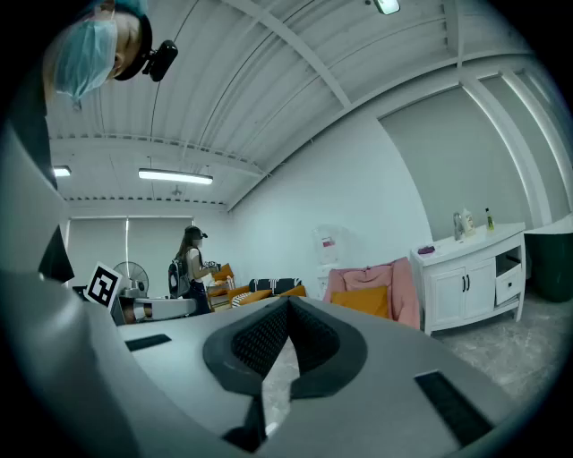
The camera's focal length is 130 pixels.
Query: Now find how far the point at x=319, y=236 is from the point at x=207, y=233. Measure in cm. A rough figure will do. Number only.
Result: 311
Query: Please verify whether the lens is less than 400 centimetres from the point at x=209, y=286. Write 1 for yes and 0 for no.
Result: 1
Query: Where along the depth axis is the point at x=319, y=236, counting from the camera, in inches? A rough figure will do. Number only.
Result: 62
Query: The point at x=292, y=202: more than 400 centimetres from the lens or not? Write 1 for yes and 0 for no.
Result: 0
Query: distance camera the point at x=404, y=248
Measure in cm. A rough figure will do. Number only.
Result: 119
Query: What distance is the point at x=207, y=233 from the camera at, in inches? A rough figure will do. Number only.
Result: 131
